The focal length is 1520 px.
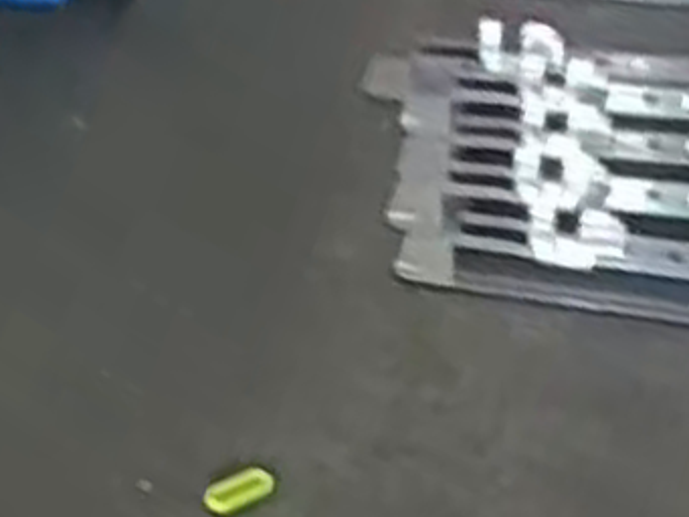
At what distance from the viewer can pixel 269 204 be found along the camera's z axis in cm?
51.9

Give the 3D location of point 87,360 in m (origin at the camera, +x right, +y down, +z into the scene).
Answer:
(-0.082, 0.033, 0.482)

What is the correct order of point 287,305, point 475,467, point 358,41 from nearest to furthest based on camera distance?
point 475,467 < point 287,305 < point 358,41

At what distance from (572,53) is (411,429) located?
0.159 m

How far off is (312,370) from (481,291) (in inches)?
2.32

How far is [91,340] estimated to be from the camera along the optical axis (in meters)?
0.489

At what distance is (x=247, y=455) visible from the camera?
0.446 meters

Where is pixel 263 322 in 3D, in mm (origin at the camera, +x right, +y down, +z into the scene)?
(-26, 21, 492)

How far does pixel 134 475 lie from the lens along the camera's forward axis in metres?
0.442

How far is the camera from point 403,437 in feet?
1.463

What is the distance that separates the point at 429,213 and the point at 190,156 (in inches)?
3.57

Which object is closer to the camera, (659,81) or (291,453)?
(291,453)

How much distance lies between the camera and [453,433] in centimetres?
44.4

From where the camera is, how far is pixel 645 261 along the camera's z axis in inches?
18.46

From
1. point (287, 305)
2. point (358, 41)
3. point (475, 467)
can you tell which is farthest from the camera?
point (358, 41)

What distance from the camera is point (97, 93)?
1.871 ft

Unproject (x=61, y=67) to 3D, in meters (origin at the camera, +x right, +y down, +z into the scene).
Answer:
(-0.110, -0.074, 0.583)

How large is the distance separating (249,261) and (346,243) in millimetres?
33

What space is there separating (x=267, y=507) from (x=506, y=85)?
183 millimetres

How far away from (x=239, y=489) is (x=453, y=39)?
0.666ft

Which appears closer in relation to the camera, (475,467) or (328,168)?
(475,467)

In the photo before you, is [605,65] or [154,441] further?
[605,65]

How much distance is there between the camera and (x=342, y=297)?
49.2cm
